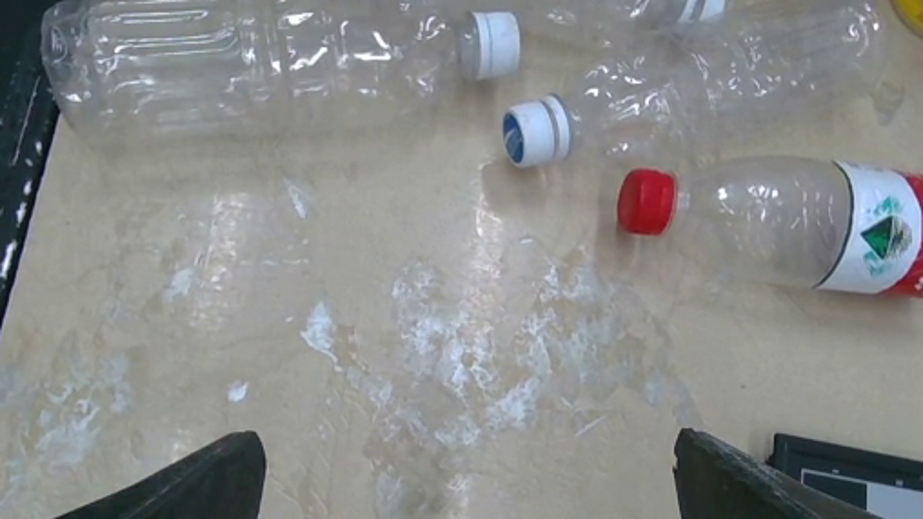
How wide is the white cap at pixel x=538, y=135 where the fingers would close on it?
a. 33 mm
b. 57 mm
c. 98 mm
a. 33 mm
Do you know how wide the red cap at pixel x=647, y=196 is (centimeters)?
2.8 cm
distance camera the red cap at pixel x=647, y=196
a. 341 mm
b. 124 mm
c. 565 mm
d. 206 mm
a. 341 mm
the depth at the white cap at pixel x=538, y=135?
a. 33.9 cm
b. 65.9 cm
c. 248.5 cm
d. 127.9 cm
a. 33.9 cm
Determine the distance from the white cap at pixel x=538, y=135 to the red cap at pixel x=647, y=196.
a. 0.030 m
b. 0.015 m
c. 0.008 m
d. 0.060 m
d. 0.060 m
